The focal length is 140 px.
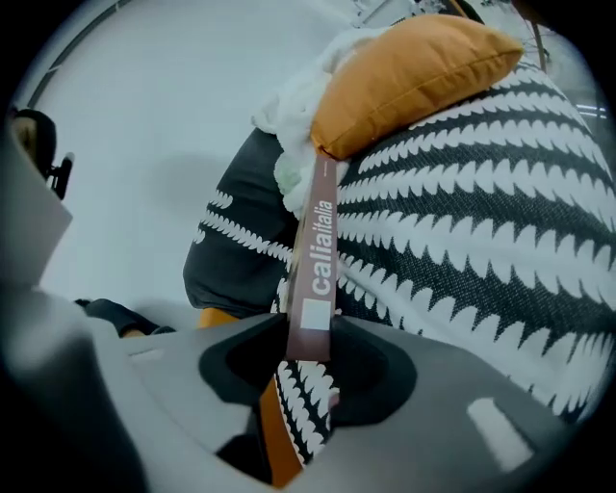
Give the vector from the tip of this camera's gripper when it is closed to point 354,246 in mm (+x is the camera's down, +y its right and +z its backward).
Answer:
(-51, 66, -82)

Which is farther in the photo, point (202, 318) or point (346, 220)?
point (202, 318)

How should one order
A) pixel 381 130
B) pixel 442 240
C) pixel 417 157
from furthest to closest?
pixel 381 130, pixel 417 157, pixel 442 240

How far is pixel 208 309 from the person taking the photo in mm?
344

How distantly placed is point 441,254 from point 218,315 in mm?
471

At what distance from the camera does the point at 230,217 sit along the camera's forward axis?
0.374 meters

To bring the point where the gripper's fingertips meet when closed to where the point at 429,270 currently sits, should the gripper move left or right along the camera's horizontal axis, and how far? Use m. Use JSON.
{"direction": "right", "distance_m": 0.102}

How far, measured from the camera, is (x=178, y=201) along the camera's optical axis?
0.369 meters

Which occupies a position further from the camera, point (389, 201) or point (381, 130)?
point (381, 130)

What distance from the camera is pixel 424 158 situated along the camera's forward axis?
12.6cm

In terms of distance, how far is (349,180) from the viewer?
27.1 cm

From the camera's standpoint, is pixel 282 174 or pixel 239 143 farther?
pixel 239 143

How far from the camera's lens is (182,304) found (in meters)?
0.425

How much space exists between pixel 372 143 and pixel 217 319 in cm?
54.9

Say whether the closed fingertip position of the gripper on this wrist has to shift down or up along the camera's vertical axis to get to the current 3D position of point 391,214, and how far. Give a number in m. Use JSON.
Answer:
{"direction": "up", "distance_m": 0.088}

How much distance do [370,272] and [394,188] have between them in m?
0.108

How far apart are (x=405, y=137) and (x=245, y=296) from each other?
50.5cm

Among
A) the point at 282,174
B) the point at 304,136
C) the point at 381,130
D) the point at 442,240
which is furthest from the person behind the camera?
the point at 282,174

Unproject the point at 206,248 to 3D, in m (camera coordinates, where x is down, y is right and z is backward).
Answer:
(0.010, -0.306, -0.374)

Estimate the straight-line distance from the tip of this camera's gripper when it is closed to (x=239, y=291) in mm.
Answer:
354

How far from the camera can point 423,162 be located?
128mm

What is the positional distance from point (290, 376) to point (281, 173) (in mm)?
393

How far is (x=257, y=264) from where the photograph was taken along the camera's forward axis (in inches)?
15.80

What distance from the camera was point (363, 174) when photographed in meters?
0.236

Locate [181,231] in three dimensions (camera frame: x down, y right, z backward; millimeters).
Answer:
(-46, -432, -391)

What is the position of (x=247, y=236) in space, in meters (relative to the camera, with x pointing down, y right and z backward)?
(-0.025, -0.174, -0.384)

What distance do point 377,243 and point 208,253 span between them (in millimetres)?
436
